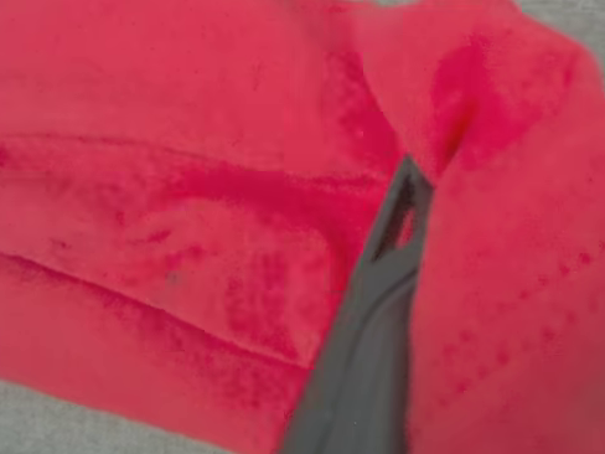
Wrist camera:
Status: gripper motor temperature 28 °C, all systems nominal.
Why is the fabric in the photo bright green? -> The fabric is not green; it is a pinkish red.
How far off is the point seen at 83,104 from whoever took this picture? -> It's roughly 18.0cm from the lens.
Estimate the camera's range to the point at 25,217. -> Its depth is about 18.2cm.
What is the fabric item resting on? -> The fabric item is resting on a grey surface.
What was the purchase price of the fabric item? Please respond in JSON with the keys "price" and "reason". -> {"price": null, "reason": "The price cannot be determined from the photo."}
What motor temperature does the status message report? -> The status message reports a gripper motor temperature of 28 °C.
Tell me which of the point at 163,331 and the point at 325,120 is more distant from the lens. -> Probably the point at 163,331.
